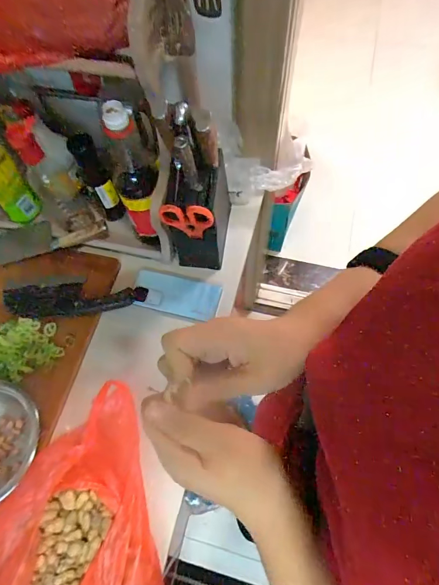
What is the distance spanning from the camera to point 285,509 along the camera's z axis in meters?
0.227

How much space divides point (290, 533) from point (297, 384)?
94mm

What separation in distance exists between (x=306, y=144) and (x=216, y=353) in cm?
132.9

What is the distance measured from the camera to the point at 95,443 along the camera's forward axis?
0.522m

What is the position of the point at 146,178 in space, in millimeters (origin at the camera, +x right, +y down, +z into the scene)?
(-116, -181, 561)

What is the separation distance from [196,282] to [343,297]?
39.0 centimetres

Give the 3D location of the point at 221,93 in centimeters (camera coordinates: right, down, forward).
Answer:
(0.4, -37.0, 65.9)

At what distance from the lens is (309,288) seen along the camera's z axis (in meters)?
1.532

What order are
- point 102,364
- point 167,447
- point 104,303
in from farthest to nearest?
point 104,303
point 102,364
point 167,447

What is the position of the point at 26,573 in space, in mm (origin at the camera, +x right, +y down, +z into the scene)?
(-239, 348, 437)

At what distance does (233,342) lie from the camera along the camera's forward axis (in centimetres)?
26.4

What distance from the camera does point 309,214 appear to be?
208.9 centimetres

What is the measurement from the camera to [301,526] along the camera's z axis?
223 mm

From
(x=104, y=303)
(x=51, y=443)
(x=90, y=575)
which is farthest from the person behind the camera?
(x=104, y=303)

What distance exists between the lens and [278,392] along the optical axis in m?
0.262

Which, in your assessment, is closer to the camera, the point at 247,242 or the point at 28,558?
the point at 28,558

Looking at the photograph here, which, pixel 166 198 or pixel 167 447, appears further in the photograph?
pixel 166 198

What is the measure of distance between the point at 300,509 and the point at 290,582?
0.129ft

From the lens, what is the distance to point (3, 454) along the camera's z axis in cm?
54.2

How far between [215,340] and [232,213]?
0.500 metres

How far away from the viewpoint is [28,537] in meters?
0.444

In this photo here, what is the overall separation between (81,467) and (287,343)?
393 mm

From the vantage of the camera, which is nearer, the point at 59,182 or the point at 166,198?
the point at 166,198
